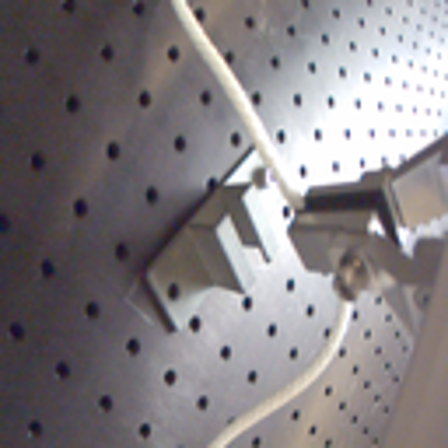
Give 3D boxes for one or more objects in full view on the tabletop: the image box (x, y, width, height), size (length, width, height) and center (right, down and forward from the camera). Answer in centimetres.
1. metal bracket: [147, 182, 133, 147], [5.6, 3.1, 2.9], [-0.6, 1.3, 17.8] cm

